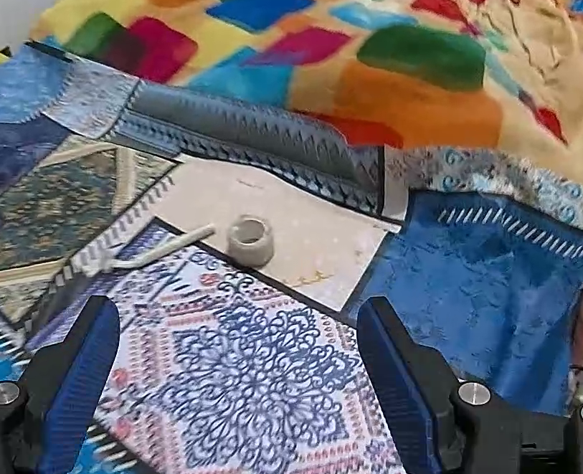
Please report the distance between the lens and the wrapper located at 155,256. 14.4 in
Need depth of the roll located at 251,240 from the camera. 14.9 in
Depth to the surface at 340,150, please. 18.1 in
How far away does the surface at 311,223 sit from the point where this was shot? 15.5 in
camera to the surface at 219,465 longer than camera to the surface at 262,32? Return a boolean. false
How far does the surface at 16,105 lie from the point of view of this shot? 24.1 in
